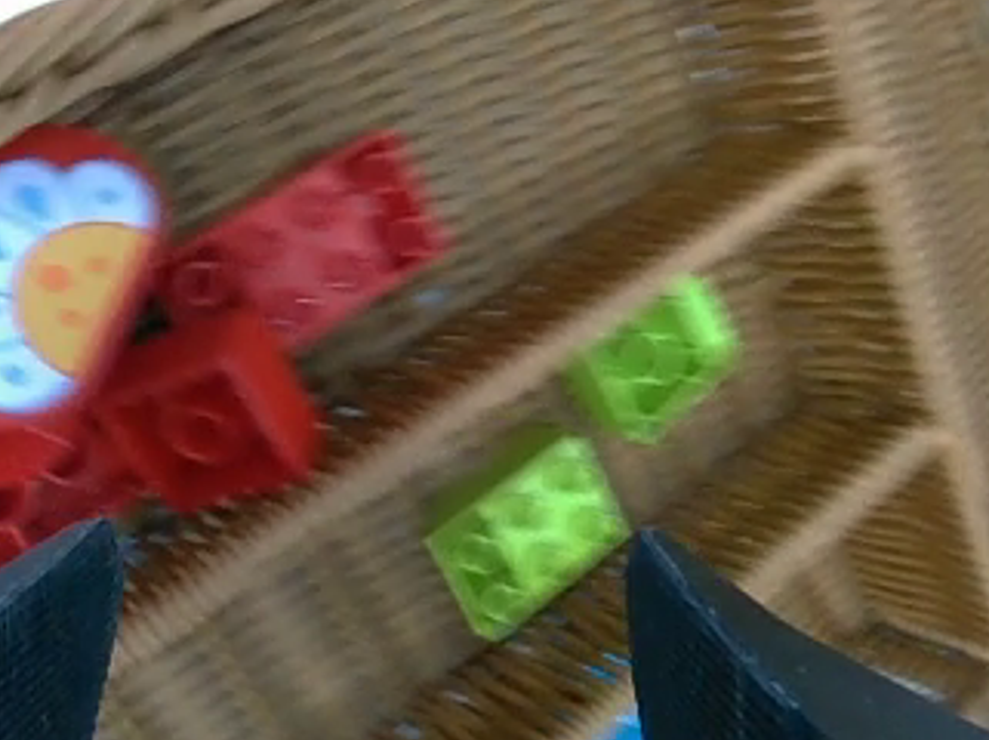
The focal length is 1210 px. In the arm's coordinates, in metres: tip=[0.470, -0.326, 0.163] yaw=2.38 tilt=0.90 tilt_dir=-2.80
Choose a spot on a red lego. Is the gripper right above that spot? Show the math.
Red lego: at (346, 232)
Spot straight below the gripper: (139, 445)
Offset right in the image ≈ 0.051 m
Offset up in the image ≈ 0.042 m
Image right, in the arm's axes = (cos(yaw), sin(yaw)) = (cos(2.38), sin(2.38)) = (-0.724, 0.690)
Image up, in the arm's axes = (-sin(yaw), cos(yaw)) = (-0.690, -0.724)
Move = offset right · image right + offset up · image up = 0.051 · (-0.724, 0.690) + 0.042 · (-0.690, -0.724) = (-0.066, 0.005) m
Goal = tip + move = (0.470, -0.326) + (-0.066, 0.005) = (0.404, -0.321) m
Length of the move = √((-0.066)² + 0.005²) = 0.066 m
Lined up (within 0.02 m)? 0.066 ≥ 0.02, so no
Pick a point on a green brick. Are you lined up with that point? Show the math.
Green brick: at (676, 349)
Spot straight below the gripper: (139, 445)
Offset right in the image ≈ 0.145 m
Offset up in the image ≈ 0.014 m
Image right, in the arm's axes = (cos(yaw), sin(yaw)) = (cos(2.38), sin(2.38)) = (-0.724, 0.690)
Image up, in the arm's axes = (-sin(yaw), cos(yaw)) = (-0.690, -0.724)
Move = offset right · image right + offset up · image up = 0.145 · (-0.724, 0.690) + 0.014 · (-0.690, -0.724) = (-0.115, 0.090) m
Goal = tip + move = (0.470, -0.326) + (-0.115, 0.090) = (0.355, -0.236) m
Length of the move = √((-0.115)² + 0.090²) = 0.146 m
Lined up (within 0.02 m)? 0.146 ≥ 0.02, so no
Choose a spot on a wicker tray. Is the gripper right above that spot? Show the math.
Wicker tray: at (777, 1)
Spot straight below the gripper: (139, 445)
Offset right in the image ≈ 0.154 m
Offset up in the image ≈ 0.100 m
Image right, in the arm's axes = (cos(yaw), sin(yaw)) = (cos(2.38), sin(2.38)) = (-0.724, 0.690)
Image up, in the arm's axes = (-sin(yaw), cos(yaw)) = (-0.690, -0.724)
Move = offset right · image right + offset up · image up = 0.154 · (-0.724, 0.690) + 0.100 · (-0.690, -0.724) = (-0.180, 0.034) m
Goal = tip + move = (0.470, -0.326) + (-0.180, 0.034) = (0.290, -0.292) m
Length of the move = √((-0.180)² + 0.034²) = 0.183 m
Lined up (within 0.02 m)? 0.183 ≥ 0.02, so no
